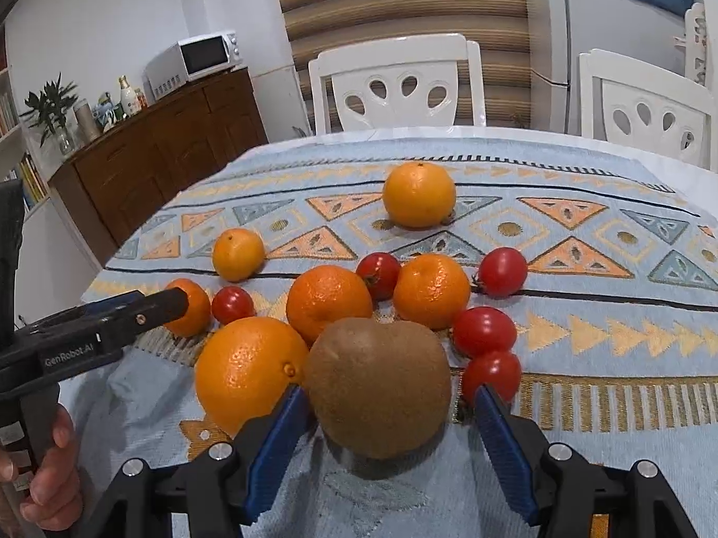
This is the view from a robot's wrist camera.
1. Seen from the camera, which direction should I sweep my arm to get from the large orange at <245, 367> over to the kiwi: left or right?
Right
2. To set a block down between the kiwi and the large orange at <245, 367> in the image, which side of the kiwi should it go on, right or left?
Left
